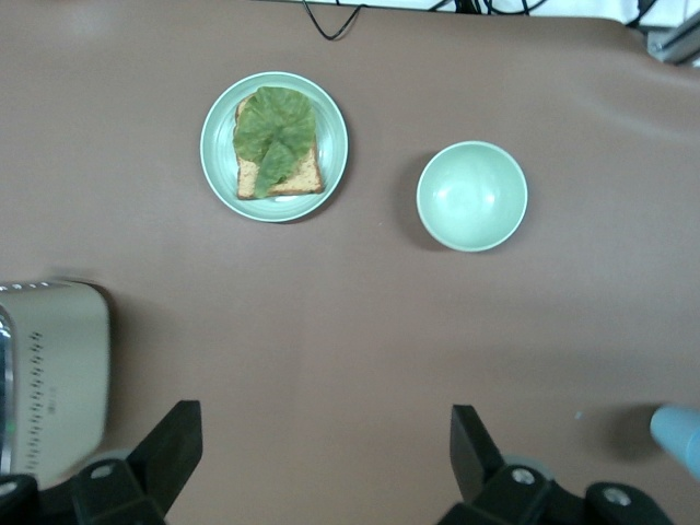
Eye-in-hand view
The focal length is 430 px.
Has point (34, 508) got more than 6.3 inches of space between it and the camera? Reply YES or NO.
NO.
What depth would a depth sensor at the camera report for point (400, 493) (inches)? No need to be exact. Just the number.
23
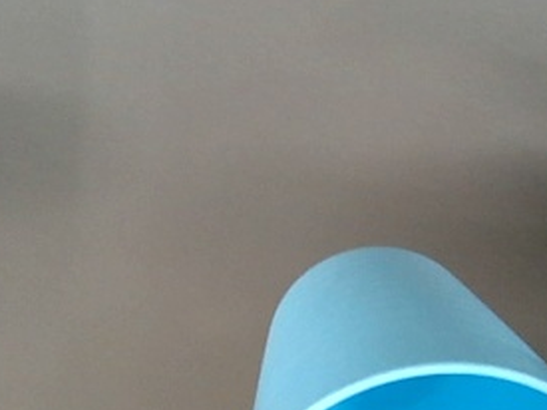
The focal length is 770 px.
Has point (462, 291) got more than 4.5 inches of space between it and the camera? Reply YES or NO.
YES.
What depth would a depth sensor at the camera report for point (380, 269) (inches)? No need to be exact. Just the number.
8
